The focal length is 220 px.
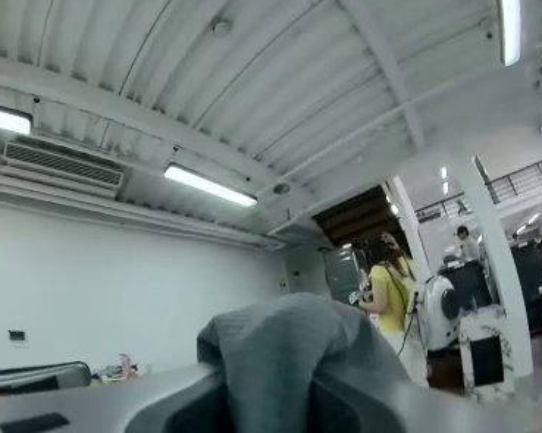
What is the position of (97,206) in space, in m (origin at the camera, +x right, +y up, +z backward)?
(-2.043, 0.174, -2.250)

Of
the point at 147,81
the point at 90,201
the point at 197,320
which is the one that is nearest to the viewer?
the point at 147,81

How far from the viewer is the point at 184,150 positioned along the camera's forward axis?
92.53 inches

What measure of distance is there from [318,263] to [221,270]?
2188 mm

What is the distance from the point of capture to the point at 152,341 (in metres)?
2.401

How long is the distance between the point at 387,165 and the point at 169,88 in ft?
8.706

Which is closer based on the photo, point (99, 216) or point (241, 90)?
point (241, 90)

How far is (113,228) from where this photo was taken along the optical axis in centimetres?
267.5

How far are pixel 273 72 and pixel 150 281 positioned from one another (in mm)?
2875

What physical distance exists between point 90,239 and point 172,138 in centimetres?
177.5

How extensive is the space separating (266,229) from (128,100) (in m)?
3.194

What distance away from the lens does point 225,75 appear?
168.9 centimetres

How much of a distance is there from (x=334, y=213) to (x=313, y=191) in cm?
64.6

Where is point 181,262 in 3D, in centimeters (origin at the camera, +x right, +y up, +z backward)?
(-139.6, -68.6, -324.7)

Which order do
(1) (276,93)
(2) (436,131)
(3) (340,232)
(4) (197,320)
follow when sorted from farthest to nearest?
(3) (340,232) → (4) (197,320) → (2) (436,131) → (1) (276,93)

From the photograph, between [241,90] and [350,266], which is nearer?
[241,90]

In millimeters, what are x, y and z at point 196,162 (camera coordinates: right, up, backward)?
(-883, 656, -2558)

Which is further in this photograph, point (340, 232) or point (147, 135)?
point (340, 232)

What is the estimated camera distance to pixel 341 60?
5.473ft

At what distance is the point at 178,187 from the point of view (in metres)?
2.911

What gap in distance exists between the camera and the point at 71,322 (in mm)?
1826

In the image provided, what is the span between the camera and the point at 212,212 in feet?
12.008

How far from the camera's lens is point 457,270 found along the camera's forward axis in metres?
2.136
